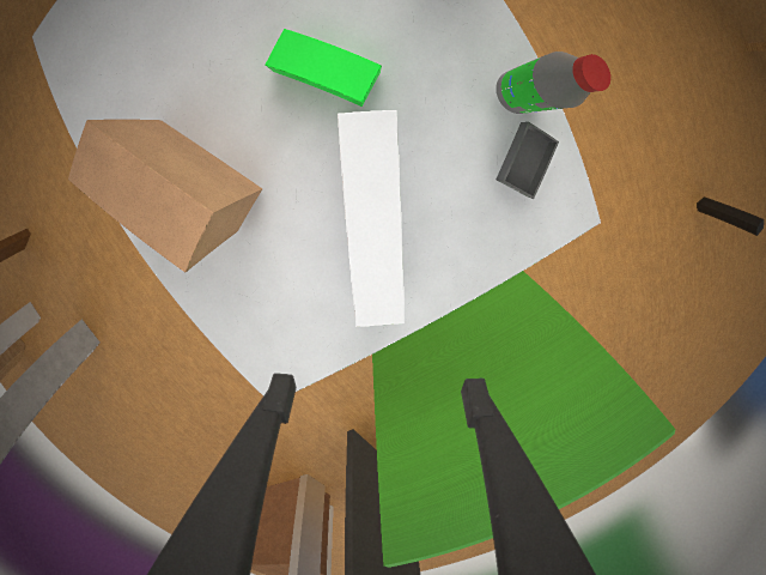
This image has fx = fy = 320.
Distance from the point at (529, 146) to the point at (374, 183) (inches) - 7.8 inches
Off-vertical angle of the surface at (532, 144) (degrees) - 90 degrees
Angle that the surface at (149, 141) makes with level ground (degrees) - 90 degrees
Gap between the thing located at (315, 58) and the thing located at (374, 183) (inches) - 0.5 inches
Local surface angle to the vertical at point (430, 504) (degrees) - 0 degrees
